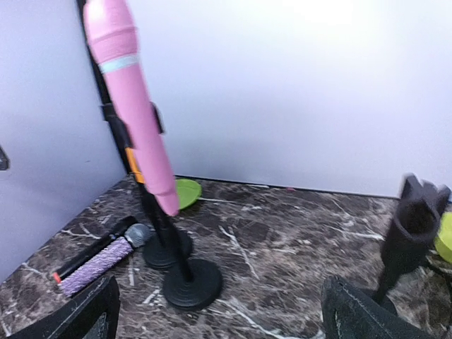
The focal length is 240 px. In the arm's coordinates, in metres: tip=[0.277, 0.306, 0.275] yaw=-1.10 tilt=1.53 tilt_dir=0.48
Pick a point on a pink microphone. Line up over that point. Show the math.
Pink microphone: at (110, 28)
Spot straight below the gripper: below the picture
Offset right in the picture ≈ -0.070 m
Offset up in the picture ≈ 0.138 m
Picture right, in the arm's axes = (cos(yaw), sin(yaw)) = (cos(-1.10), sin(-1.10)) = (0.454, -0.891)
Picture up, in the arm's axes = (-sin(yaw), cos(yaw)) = (0.891, 0.454)
Move = offset right × picture right + offset up × picture up = -0.070 × (0.454, -0.891) + 0.138 × (0.891, 0.454) = (0.091, 0.125) m
New position = tip + move = (0.277, 0.306) + (0.091, 0.125) = (0.368, 0.431) m
Distance to move = √(0.091² + 0.125²) = 0.155 m
Lined up to begin with (within 0.02 m)? 0.155 ≥ 0.02, so no
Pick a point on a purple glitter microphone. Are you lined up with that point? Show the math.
Purple glitter microphone: at (138, 233)
Spot straight below the gripper: below the picture
Offset right in the picture ≈ -0.216 m
Offset up in the picture ≈ 0.310 m
Picture right, in the arm's axes = (cos(yaw), sin(yaw)) = (cos(-1.10), sin(-1.10)) = (0.454, -0.891)
Picture up, in the arm's axes = (-sin(yaw), cos(yaw)) = (0.891, 0.454)
Move = offset right × picture right + offset up × picture up = -0.216 × (0.454, -0.891) + 0.310 × (0.891, 0.454) = (0.178, 0.333) m
New position = tip + move = (0.277, 0.306) + (0.178, 0.333) = (0.455, 0.639) m
Distance to move = √(0.178² + 0.333²) = 0.378 m
Lined up (within 0.02 m)? 0.378 ≥ 0.02, so no
